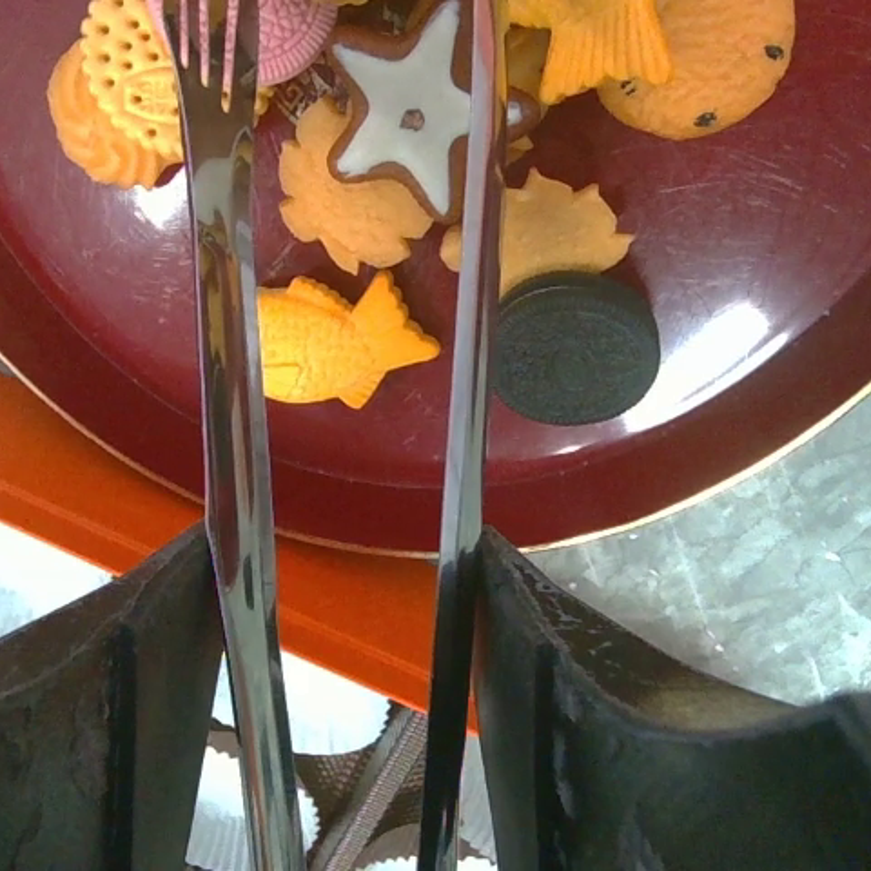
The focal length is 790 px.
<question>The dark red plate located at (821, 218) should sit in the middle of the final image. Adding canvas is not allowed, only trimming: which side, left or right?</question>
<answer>left</answer>
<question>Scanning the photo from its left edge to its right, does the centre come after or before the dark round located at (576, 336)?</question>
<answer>before</answer>
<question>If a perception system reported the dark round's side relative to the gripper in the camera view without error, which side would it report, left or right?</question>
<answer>right</answer>
